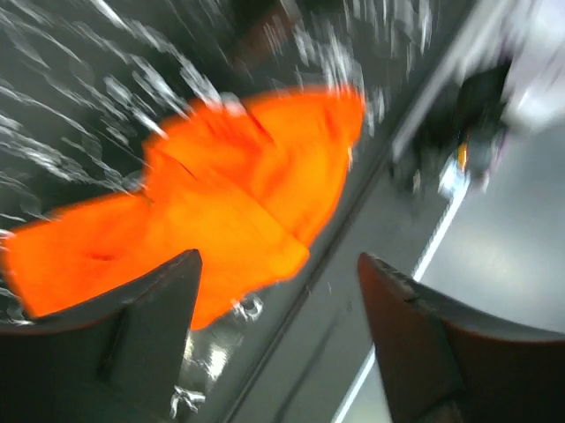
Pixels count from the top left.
Query: Teleop check — nudging the hand 0.12 m forward, would it still be short of the orange cloth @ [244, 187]? Reply YES or NO.
Result: YES.
Query: Which way should I jog the tool to line it up with the orange cloth, left or right?
Result: Left.
